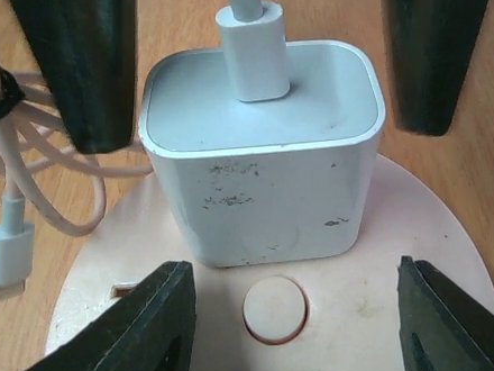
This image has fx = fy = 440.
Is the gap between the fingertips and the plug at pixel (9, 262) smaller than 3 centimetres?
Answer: No.
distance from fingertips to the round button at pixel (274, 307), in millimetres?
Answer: I'd put it at 8 millimetres.
